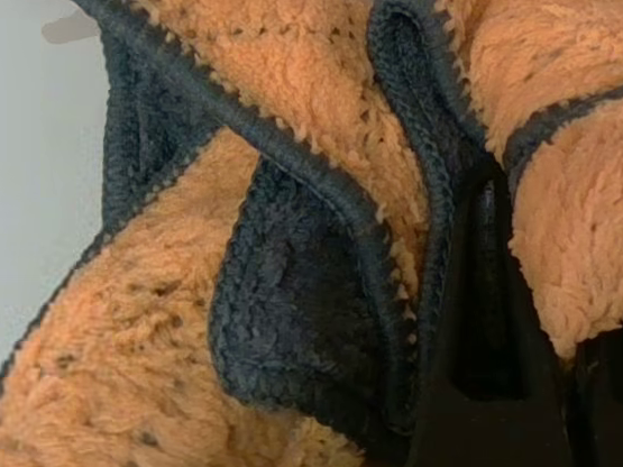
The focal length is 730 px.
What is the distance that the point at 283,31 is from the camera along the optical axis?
0.411ft

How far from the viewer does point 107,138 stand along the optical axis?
0.442ft

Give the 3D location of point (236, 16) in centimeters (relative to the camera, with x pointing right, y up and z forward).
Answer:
(-1.2, 3.6, 12.6)

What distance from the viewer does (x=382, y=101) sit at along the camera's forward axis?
0.409ft

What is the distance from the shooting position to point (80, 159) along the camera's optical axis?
135 mm

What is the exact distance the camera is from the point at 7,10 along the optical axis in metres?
0.15

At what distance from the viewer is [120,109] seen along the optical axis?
5.34 inches

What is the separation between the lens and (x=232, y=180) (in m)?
0.13

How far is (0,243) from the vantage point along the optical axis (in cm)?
12.9

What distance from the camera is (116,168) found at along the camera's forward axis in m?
0.14
